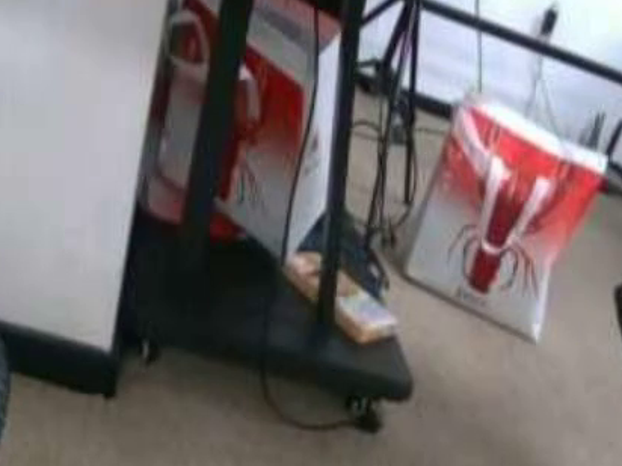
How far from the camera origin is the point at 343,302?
1.069m

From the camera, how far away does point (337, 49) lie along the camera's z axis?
3.340 feet

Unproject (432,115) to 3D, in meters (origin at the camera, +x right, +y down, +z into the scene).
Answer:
(0.475, -0.344, 2.963)

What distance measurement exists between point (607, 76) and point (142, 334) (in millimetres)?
2334

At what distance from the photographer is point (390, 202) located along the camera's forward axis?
6.173 feet

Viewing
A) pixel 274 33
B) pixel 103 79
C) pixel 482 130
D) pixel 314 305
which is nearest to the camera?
pixel 103 79

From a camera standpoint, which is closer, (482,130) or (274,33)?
(274,33)

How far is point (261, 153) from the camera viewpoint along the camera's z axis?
1034mm

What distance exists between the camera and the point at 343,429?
1.011 metres

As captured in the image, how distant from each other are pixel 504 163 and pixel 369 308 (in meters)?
0.457

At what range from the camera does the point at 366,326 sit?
104.6 cm

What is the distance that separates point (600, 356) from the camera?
154.9 centimetres

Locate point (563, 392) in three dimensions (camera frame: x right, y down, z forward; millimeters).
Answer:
(451, 218, 1347)

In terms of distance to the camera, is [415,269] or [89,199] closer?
[89,199]

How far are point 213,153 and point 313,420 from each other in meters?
0.307

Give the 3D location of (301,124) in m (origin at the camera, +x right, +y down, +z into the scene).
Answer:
(-0.014, -0.106, 0.975)

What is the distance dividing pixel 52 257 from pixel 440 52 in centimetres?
227.2

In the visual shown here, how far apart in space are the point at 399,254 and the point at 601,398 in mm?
447

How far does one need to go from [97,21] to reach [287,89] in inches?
11.30

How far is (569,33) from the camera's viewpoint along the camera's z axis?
9.661ft

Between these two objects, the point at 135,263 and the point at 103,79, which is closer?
the point at 103,79

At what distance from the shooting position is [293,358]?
97.0 cm

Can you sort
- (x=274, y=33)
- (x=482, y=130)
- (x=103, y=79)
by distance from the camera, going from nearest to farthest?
1. (x=103, y=79)
2. (x=274, y=33)
3. (x=482, y=130)
